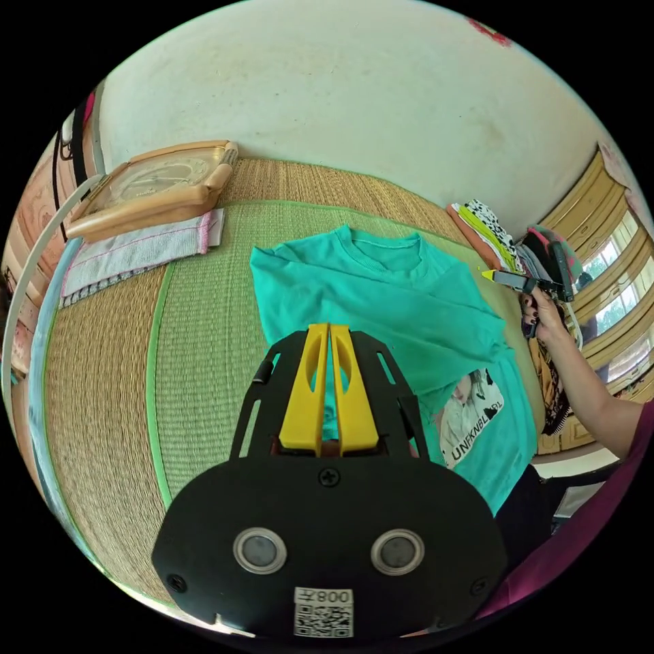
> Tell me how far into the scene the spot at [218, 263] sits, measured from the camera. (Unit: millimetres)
The spot at [218, 263] sits about 252 millimetres away.
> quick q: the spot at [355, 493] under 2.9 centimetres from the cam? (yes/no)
no
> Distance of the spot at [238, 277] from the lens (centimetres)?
It's about 25.3 centimetres away.
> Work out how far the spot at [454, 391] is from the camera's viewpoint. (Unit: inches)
The camera is 11.3 inches from the spot at [454, 391].
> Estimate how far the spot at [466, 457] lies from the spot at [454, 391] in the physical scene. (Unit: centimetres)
approx 12.3 centimetres
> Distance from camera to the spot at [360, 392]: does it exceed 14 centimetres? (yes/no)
no
